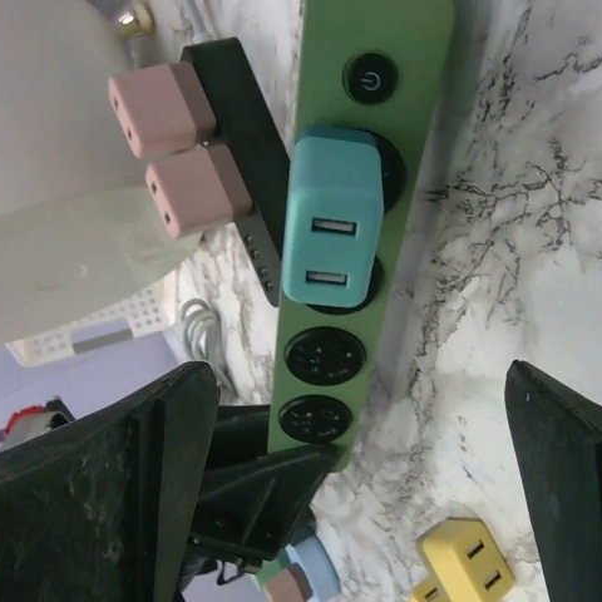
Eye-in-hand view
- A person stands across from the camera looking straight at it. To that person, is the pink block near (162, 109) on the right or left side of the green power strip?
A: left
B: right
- B: right
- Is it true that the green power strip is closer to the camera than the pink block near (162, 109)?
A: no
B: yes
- B: yes
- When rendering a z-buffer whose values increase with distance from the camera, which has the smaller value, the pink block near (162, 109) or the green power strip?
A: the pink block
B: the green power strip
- B: the green power strip
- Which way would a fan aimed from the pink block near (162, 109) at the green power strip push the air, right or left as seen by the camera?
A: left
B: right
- B: right
